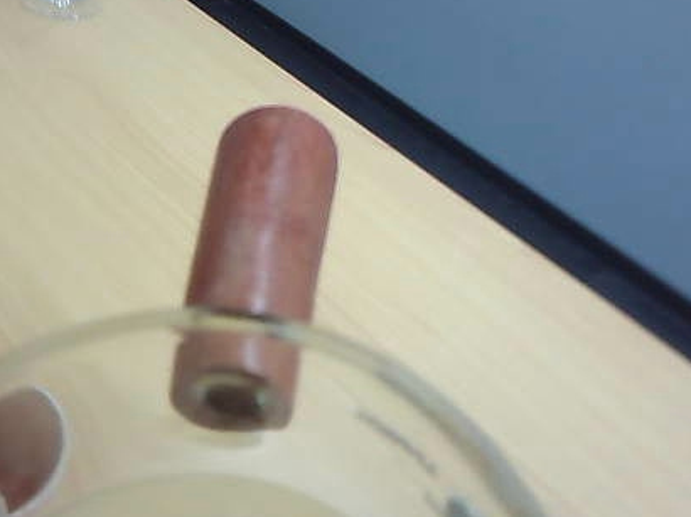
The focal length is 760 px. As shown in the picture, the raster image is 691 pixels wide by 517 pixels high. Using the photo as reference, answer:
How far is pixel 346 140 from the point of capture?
0.649 metres

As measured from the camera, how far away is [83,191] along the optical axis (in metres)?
0.528

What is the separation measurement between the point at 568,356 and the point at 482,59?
152.2 cm

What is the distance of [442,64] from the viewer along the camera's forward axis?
201.0 cm

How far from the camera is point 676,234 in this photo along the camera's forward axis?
1711 millimetres

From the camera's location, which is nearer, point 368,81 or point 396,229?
point 396,229

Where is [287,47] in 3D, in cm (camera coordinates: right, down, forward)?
(-18.7, -68.0, 243.4)

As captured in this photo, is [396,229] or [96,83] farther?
[96,83]

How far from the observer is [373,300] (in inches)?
19.97

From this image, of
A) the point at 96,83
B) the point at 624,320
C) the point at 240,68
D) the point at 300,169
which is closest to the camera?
the point at 300,169

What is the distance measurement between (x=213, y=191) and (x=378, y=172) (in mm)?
526

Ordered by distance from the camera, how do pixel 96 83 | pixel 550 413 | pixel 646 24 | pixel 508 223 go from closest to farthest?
1. pixel 550 413
2. pixel 96 83
3. pixel 646 24
4. pixel 508 223

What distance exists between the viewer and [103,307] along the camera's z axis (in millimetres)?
453

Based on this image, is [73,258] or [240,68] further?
[240,68]

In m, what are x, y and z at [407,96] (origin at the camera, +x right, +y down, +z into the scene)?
(0.173, -0.455, 2.145)

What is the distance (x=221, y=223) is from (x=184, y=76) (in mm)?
614

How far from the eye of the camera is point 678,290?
1.758m

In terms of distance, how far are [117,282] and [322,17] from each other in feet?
6.407

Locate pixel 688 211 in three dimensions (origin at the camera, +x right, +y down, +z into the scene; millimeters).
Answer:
(723, -102, 1670)

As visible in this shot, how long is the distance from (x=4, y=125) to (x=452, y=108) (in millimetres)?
1604

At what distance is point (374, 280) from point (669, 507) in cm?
21.4

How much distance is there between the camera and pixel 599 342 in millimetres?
526

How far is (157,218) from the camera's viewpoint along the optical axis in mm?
523
